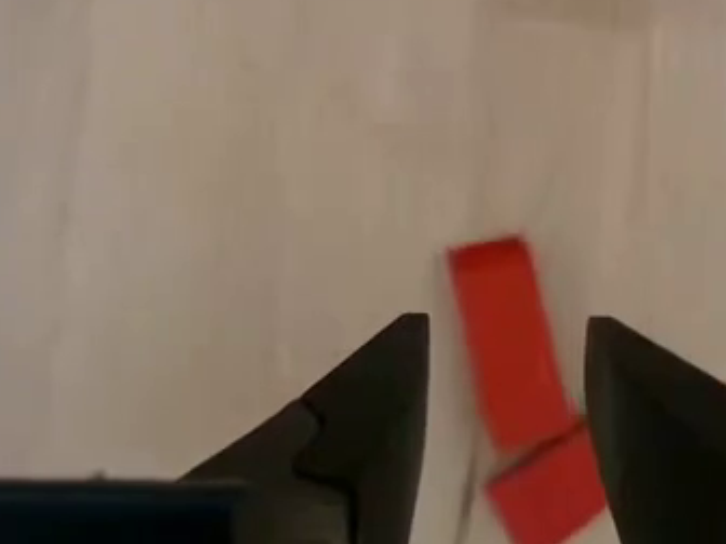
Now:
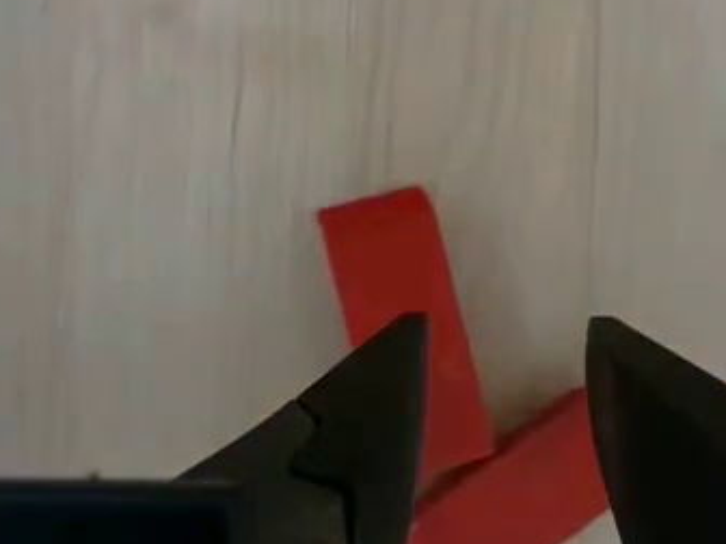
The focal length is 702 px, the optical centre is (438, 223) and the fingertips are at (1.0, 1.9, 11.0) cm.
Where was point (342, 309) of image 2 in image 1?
[465, 329]
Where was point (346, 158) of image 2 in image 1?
[467, 215]
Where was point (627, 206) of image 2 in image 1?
[667, 253]
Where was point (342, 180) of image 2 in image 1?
[464, 231]
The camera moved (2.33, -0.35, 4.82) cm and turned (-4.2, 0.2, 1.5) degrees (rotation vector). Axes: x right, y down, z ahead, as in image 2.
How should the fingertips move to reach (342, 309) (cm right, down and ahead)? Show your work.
In image 1: (465, 329)
Lens distortion: small
Corrected for the turn = (465, 329) rotated by (4.2, -0.2, -1.5) degrees = (464, 276)
Disparity in x = 464 - 342 = 122 px
Pixels from centre = 464 - 438 = 26 px
Depth = (focal length * move right - pixels from centre * move ahead) / disparity = (702 * 2.33 - 26 * 4.82) / 122 = (1635.66 - 125.32) / 122 = 1510.34 / 122 = 12.4 cm
Right of the camera = (x - centre x) * depth / focal length = (342 - 438) * 12.4 / 702 = -1.7 cm
Down from the camera = (y - centre y) * depth / focal length = (309 - 223) * 12.4 / 702 = 1.5 cm
Offset = (right, down, depth) - fingertips = (-1.7, 1.5, 12.4) - (1.0, 1.9, 11.0) = (-2.7, -0.4, 1.4) cm
Between the fingers? no
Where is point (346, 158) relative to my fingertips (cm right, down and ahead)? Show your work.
In image 1: (467, 215)
Lens distortion: small
Corrected for the turn = (467, 215) rotated by (4.2, -0.2, -1.5) degrees = (464, 163)
Disparity in x = 464 - 346 = 118 px
Pixels from centre = 464 - 438 = 26 px
Depth = (focal length * move right - pixels from centre * move ahead) / disparity = (702 * 2.33 - 26 * 4.82) / 118 = (1635.66 - 125.32) / 118 = 1510.34 / 118 = 12.8 cm
Right of the camera = (x - centre x) * depth / focal length = (346 - 438) * 12.8 / 702 = -1.7 cm
Down from the camera = (y - centre y) * depth / focal length = (158 - 223) * 12.8 / 702 = -1.2 cm
Offset = (right, down, depth) - fingertips = (-1.7, -1.2, 12.8) - (1.0, 1.9, 11.0) = (-2.7, -3.1, 1.8) cm
Between the fingers? no
